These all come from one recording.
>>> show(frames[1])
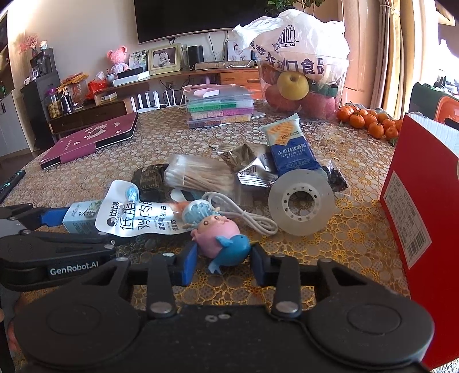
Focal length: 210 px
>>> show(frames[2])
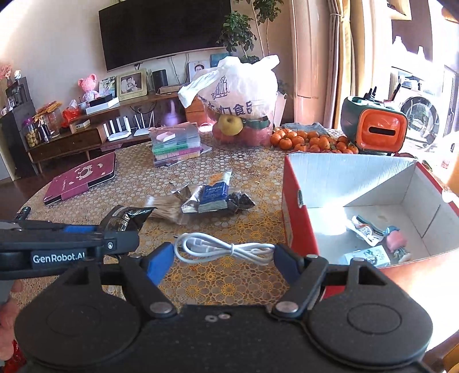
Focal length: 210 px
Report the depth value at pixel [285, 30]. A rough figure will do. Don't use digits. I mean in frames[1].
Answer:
two hundred ninety-eight millimetres
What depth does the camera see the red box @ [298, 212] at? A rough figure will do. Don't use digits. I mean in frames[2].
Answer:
two hundred thirty-five millimetres
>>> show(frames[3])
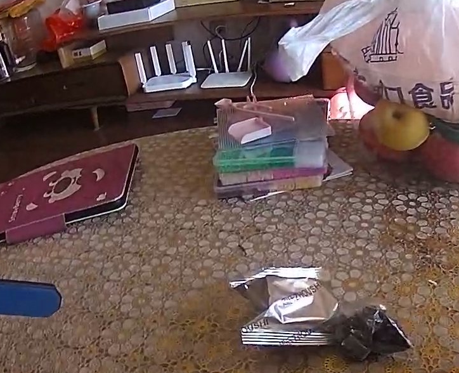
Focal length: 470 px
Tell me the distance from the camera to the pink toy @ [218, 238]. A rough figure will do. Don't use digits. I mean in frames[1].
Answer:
one hundred forty-five millimetres
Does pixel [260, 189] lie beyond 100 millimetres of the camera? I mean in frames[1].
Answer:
yes
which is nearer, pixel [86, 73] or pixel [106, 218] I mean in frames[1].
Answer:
pixel [106, 218]
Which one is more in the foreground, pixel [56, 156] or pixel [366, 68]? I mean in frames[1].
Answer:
pixel [56, 156]
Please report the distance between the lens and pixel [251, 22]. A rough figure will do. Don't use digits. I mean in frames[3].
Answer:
one thousand nine hundred nineteen millimetres
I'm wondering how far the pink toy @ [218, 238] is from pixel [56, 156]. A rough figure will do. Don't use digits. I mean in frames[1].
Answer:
four hundred thirty millimetres
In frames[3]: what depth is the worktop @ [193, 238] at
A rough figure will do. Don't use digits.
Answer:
five hundred ten millimetres
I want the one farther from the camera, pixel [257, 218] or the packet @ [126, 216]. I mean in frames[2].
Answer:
pixel [257, 218]
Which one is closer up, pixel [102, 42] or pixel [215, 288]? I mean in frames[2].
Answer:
pixel [215, 288]
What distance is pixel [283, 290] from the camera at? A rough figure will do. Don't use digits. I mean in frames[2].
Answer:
two hundred fifty millimetres
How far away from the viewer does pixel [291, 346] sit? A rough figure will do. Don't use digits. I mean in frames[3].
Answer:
three hundred fifty-eight millimetres
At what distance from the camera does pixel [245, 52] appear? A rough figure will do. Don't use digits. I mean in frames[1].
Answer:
one thousand four hundred eighty millimetres
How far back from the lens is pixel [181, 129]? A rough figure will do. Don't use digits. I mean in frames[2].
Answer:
five hundred eighty-four millimetres
